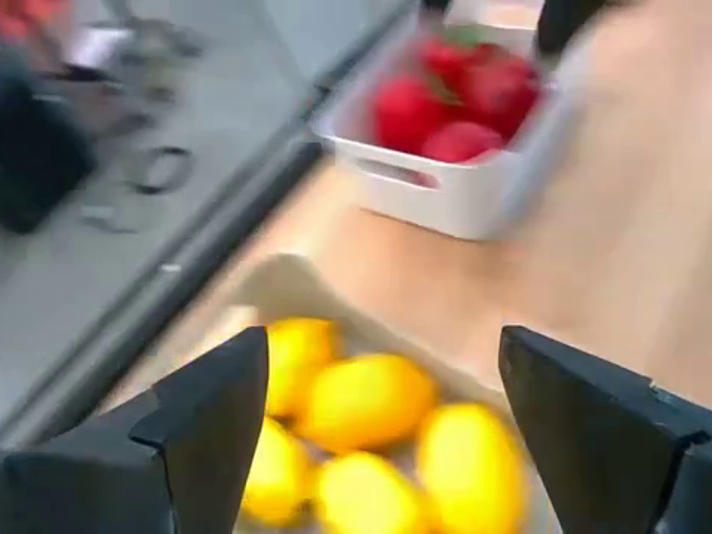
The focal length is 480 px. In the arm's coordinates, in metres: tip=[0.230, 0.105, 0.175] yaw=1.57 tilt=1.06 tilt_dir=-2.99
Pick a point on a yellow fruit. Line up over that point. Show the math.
Yellow fruit: at (472, 467)
Spot straight below the gripper: (448, 507)
Offset right in the picture ≈ 0.014 m
Offset up in the picture ≈ 0.015 m
Picture right, in the arm's axes = (cos(yaw), sin(yaw)) = (cos(1.57), sin(1.57)) = (0.001, 1.000)
Picture up, in the arm's axes = (-sin(yaw), cos(yaw)) = (-1.000, 0.001)
Move = offset right * picture right + offset up * picture up = 0.014 * (0.001, 1.000) + 0.015 * (-1.000, 0.001) = (-0.015, 0.014) m
Goal = tip + move = (0.230, 0.105) + (-0.015, 0.014) = (0.215, 0.119) m
Distance to move = sqrt((-0.015)^2 + 0.014^2) = 0.021 m
Lined up to begin with (within 0.02 m)? 0.021 >= 0.02, so no
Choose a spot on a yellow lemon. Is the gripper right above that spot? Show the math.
Yellow lemon: at (370, 503)
Spot straight below the gripper: (448, 507)
Offset right in the picture ≈ -0.037 m
Offset up in the picture ≈ 0.005 m
Picture right, in the arm's axes = (cos(yaw), sin(yaw)) = (cos(1.57), sin(1.57)) = (0.001, 1.000)
Picture up, in the arm's axes = (-sin(yaw), cos(yaw)) = (-1.000, 0.001)
Move = offset right * picture right + offset up * picture up = -0.037 * (0.001, 1.000) + 0.005 * (-1.000, 0.001) = (-0.005, -0.037) m
Goal = tip + move = (0.230, 0.105) + (-0.005, -0.037) = (0.225, 0.068) m
Distance to move = sqrt((-0.005)^2 + (-0.037)^2) = 0.037 m
Lined up (within 0.02 m)? 0.037 >= 0.02, so no
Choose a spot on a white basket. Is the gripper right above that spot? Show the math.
White basket: at (475, 199)
Spot straight below the gripper: (448, 507)
Offset right in the picture ≈ 0.045 m
Offset up in the picture ≈ 0.179 m
Picture right, in the arm's axes = (cos(yaw), sin(yaw)) = (cos(1.57), sin(1.57)) = (0.001, 1.000)
Picture up, in the arm's axes = (-sin(yaw), cos(yaw)) = (-1.000, 0.001)
Move = offset right * picture right + offset up * picture up = 0.045 * (0.001, 1.000) + 0.179 * (-1.000, 0.001) = (-0.179, 0.045) m
Goal = tip + move = (0.230, 0.105) + (-0.179, 0.045) = (0.051, 0.150) m
Distance to move = sqrt((-0.179)^2 + 0.045^2) = 0.185 m
Lined up (within 0.02 m)? 0.185 >= 0.02, so no
